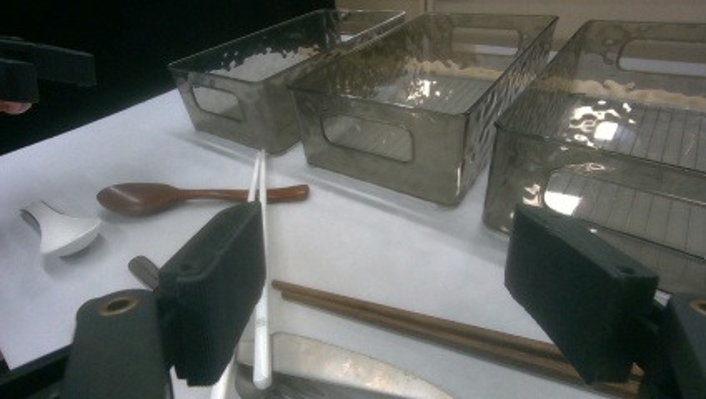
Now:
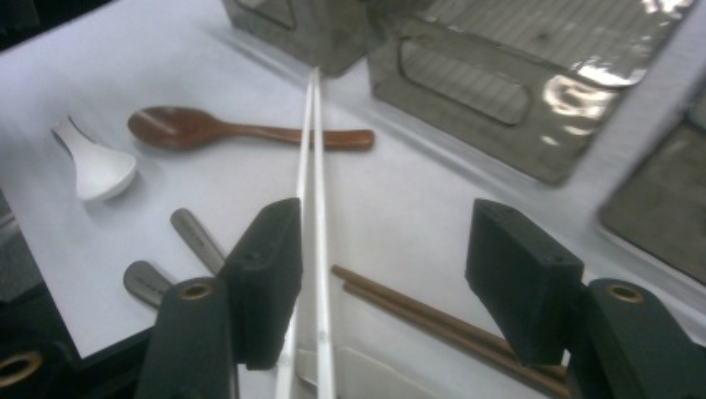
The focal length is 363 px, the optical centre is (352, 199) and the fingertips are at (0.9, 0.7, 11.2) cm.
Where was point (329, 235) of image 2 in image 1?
[270, 260]
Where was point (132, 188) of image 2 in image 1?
[93, 247]
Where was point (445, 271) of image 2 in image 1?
[369, 274]
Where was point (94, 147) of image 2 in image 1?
[60, 216]
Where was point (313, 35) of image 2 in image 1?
[259, 124]
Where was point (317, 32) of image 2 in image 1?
[261, 120]
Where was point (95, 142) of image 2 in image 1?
[63, 213]
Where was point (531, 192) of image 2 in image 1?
[434, 213]
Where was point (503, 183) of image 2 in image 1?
[412, 210]
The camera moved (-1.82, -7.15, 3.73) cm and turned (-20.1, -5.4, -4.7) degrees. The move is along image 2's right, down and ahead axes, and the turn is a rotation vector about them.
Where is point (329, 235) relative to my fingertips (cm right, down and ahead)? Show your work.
In image 1: (270, 260)
Lens distortion: small
Corrected for the turn = (270, 260) rotated by (20.1, 5.4, 4.7) degrees = (306, 126)
Disparity in y = 126 − 235 = -109 px
Pixels from centre = 126 − 199 = -73 px
Depth = (focal length × move down − pixels from centre × move ahead) ÷ disparity = (363 × (-7.15) − (-73) × 3.73) ÷ (-109) = (-2595.45 − (-272.29)) ÷ (-109) = -2323.16 ÷ (-109) = 21.3 cm
Right of the camera = (x − centre x) × depth ÷ focal length = (329 − 352) × 21.3 ÷ 363 = -1.3 cm
Down from the camera = (y − centre y) × depth ÷ focal length = (235 − 199) × 21.3 ÷ 363 = 2.1 cm
Offset = (right, down, depth) − fingertips = (-1.3, 2.1, 21.3) − (0.9, 0.7, 11.2) = (-2.2, 1.4, 10.1) cm
Is that point where the fingertips would close? no
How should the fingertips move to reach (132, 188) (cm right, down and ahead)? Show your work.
In image 1: (93, 247)
Lens distortion: small
Corrected for the turn = (93, 247) rotated by (20.1, 5.4, 4.7) degrees = (138, 99)
Disparity in y = 99 − 188 = -89 px
Pixels from centre = 99 − 199 = -100 px
Depth = (focal length × move down − pixels from centre × move ahead) ÷ disparity = (363 × (-7.15) − (-100) × 3.73) ÷ (-89) = (-2595.45 − (-373)) ÷ (-89) = -2222.45 ÷ (-89) = 25.0 cm
Right of the camera ≈ -15.3 cm
Down from the camera ≈ -0.8 cm
Offset = (right, down, depth) − fingertips = (-15.3, -0.8, 25.0) − (0.9, 0.7, 11.2) = (-16.2, -1.5, 13.8) cm
Is that point where the fingertips would close? no
